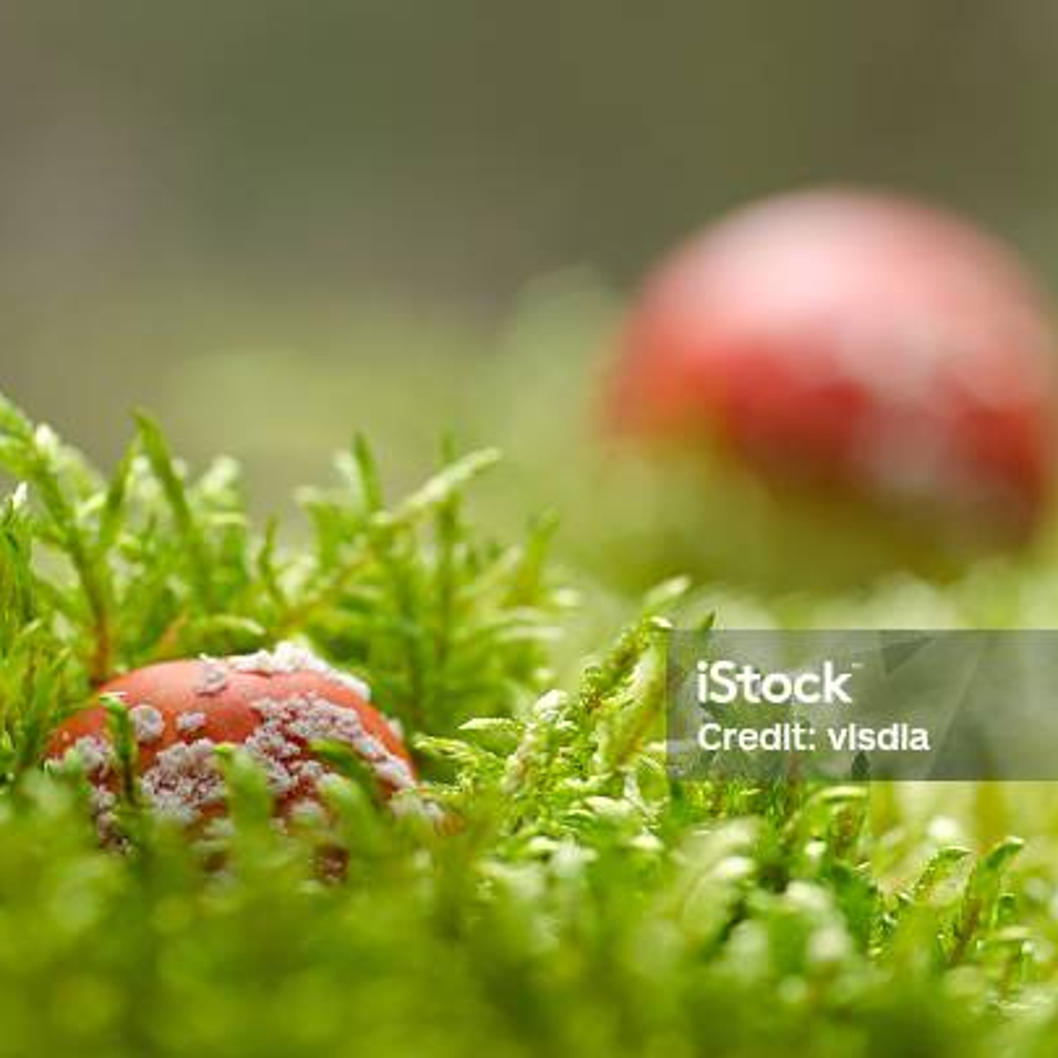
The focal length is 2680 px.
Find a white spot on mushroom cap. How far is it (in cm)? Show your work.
Position in the image: (296, 662)
Opposite edges: (231, 659), (369, 688)
Span in the image = sqrt((369 - 231)^2 + (688 - 659)^2) = 141 px
Real span ≈ 1.1 cm
Depth = focal length * real span / span in the image = 2680 * 1.1 / 141 = 20.9 cm
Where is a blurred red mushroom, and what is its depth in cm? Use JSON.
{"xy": [858, 359], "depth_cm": 39.1}
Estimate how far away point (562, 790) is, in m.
0.196
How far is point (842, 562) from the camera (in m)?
0.381
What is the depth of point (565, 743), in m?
0.198
